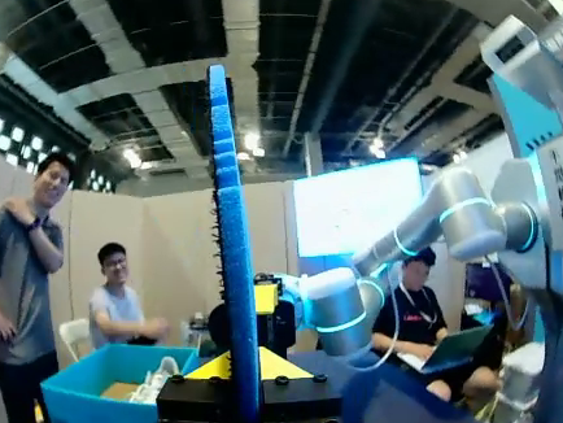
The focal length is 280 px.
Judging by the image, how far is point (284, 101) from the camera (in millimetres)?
5279

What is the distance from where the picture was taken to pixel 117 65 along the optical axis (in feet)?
11.431

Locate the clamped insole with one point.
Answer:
[236,252]

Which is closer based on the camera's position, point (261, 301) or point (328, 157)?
point (261, 301)

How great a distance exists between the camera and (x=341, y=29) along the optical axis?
356.0 centimetres

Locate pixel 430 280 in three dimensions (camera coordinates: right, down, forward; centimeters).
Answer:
(146.4, 62.5, 233.5)

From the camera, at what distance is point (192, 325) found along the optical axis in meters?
1.690

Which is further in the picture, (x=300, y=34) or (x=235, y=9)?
(x=300, y=34)

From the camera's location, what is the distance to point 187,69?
3.974 metres

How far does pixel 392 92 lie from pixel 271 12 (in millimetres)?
2911

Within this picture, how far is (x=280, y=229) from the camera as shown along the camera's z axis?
249.7cm

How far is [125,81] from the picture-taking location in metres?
3.843

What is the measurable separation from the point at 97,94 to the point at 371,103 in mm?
5387

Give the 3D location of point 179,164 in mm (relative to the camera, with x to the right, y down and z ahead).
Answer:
(-2500, -1226, 6450)

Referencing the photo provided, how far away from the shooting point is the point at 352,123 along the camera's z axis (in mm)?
5986

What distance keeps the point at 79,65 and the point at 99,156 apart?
120.03 inches

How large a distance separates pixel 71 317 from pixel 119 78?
3.944 meters

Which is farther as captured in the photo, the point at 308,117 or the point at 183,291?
the point at 308,117
